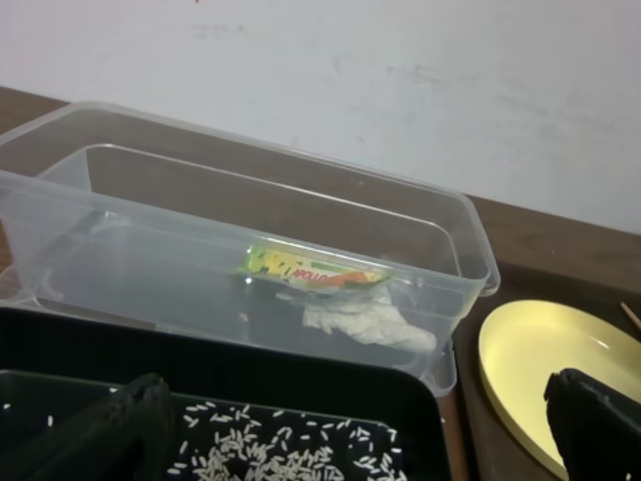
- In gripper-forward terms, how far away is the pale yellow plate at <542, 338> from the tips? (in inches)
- 9.3 in
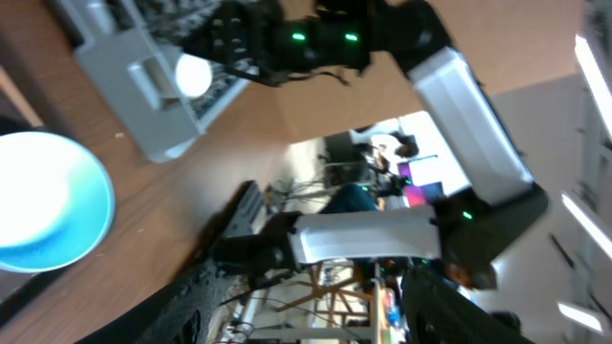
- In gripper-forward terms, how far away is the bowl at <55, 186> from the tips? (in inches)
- 7.9 in
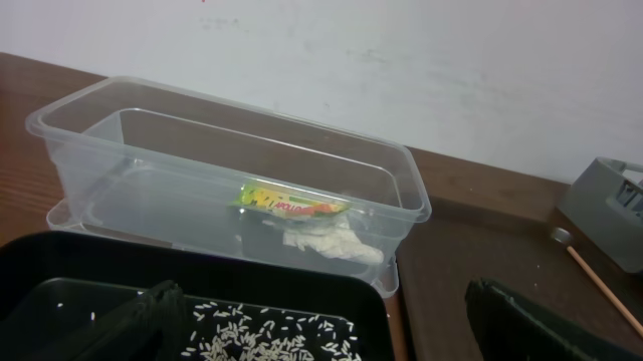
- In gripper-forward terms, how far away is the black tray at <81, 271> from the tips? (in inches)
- 4.6 in
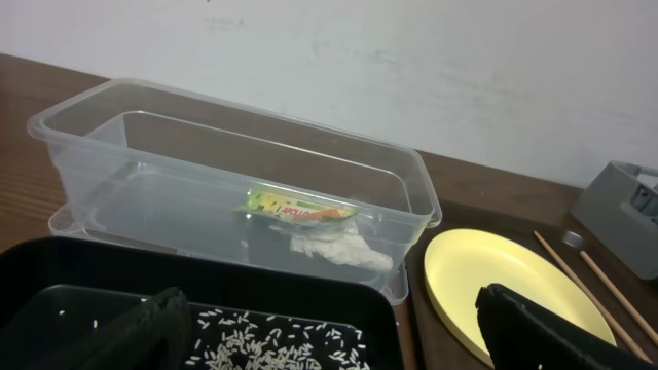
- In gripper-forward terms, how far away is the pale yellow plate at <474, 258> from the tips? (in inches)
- 9.4 in
